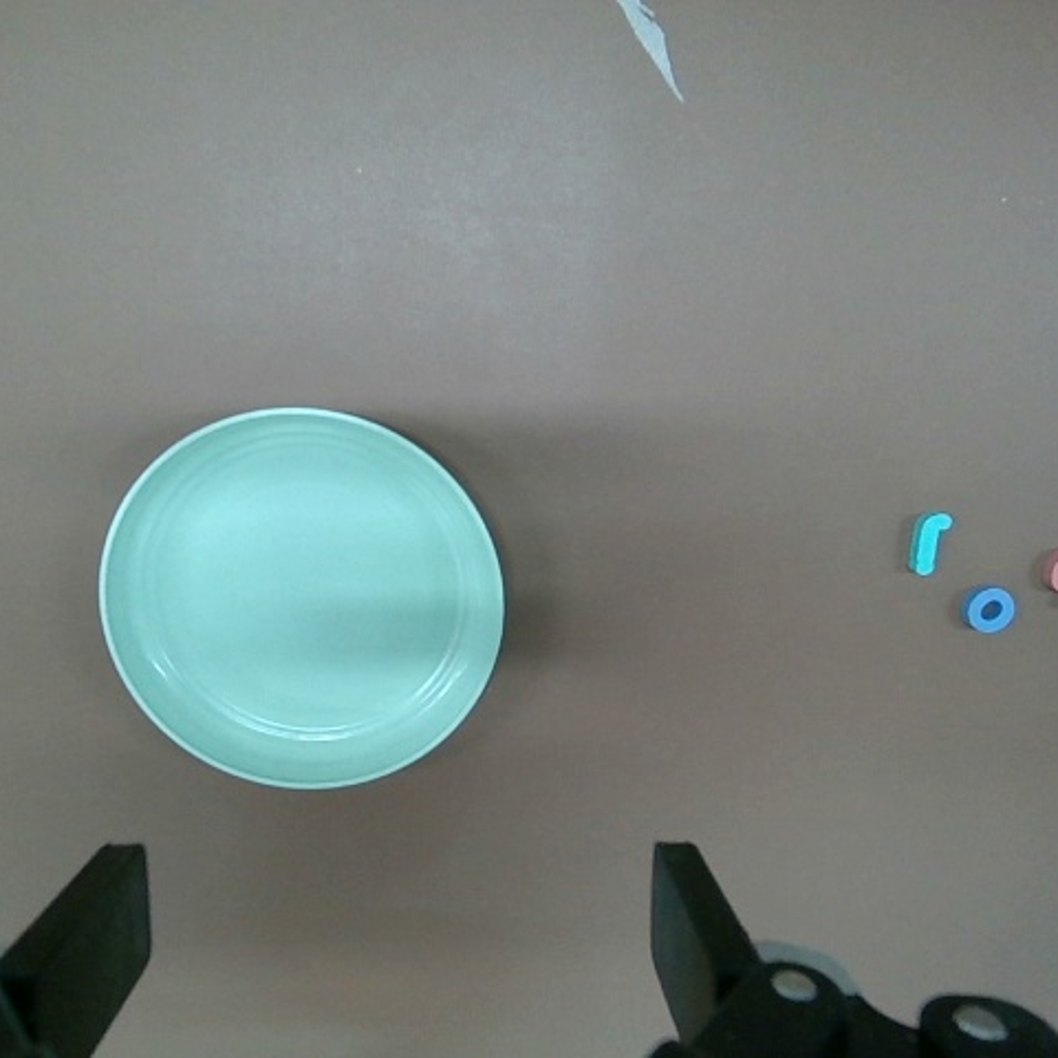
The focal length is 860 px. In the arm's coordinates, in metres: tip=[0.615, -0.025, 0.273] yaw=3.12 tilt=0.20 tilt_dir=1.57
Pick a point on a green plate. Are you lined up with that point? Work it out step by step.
Green plate: pixel (305, 596)
Where the gripper would land: (431, 508)
Error right in the picture ≈ -0.067 m
Error up in the picture ≈ -0.046 m
Picture right, in the arm's axes = (cos(yaw), sin(yaw)) = (cos(3.12), sin(3.12)) = (-1.000, 0.022)
Picture up, in the arm's axes = (-sin(yaw), cos(yaw)) = (-0.022, -1.000)
Move = error right × picture right + error up × picture up = -0.067 × (-1.000, 0.022) + (-0.046) × (-0.022, -1.000) = (0.068, 0.045) m
Goal = tip + move = (0.615, -0.025) + (0.068, 0.045) = (0.683, 0.020) m
Distance to move = √(0.068² + 0.045²) = 0.082 m
Lined up (within 0.02 m)? 0.082 ≥ 0.02, so no
